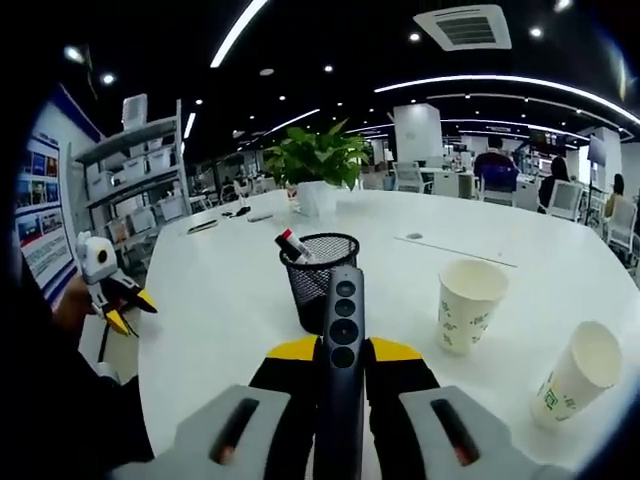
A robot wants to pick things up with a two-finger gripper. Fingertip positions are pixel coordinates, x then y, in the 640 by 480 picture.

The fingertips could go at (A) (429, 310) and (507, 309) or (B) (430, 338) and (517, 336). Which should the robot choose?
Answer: A

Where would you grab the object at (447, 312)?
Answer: [[429, 293], [505, 313]]

